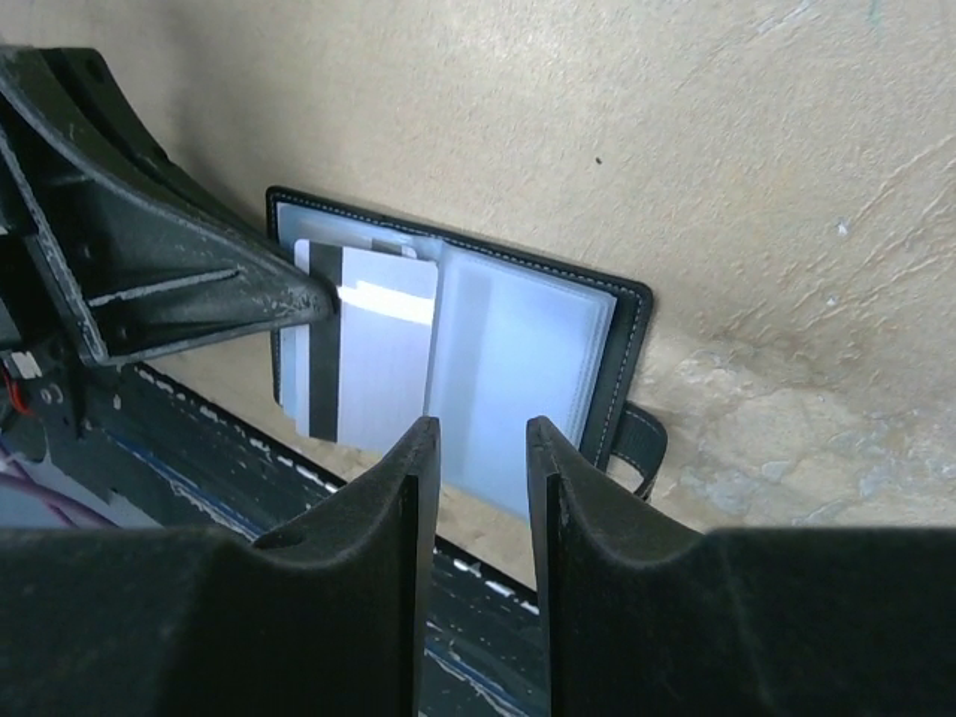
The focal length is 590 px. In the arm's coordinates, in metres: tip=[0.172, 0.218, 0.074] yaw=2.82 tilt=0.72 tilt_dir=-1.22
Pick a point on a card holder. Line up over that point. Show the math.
Card holder: pixel (565, 295)
Spot straight below the gripper: (565, 362)
Error right in the picture ≈ -0.001 m
Error up in the picture ≈ 0.023 m
Picture right, in the arm's axes = (cos(yaw), sin(yaw)) = (cos(2.82), sin(2.82)) = (-0.949, 0.316)
Picture up, in the arm's axes = (-sin(yaw), cos(yaw)) = (-0.316, -0.949)
Move = error right * picture right + error up * picture up = -0.001 * (-0.949, 0.316) + 0.023 * (-0.316, -0.949) = (-0.006, -0.022) m
Target = tip + move = (0.172, 0.218) + (-0.006, -0.022) = (0.166, 0.196) m
Distance to move = sqrt((-0.006)^2 + (-0.022)^2) = 0.023 m
Already lined up (within 0.02 m)? 0.023 >= 0.02, so no
